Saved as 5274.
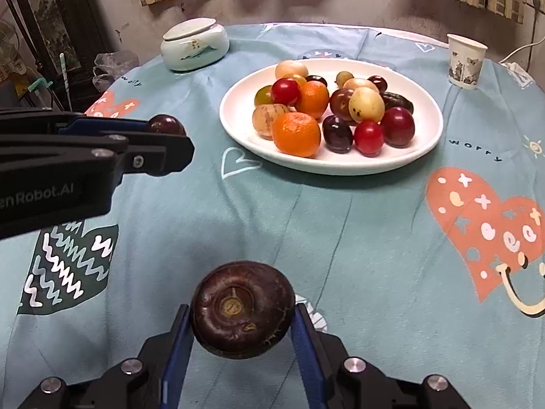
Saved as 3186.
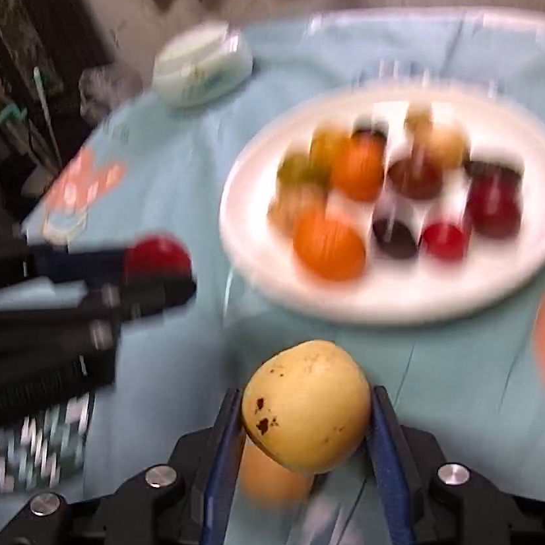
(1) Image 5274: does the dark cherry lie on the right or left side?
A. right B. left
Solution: B.
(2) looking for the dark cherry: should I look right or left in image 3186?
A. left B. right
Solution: B.
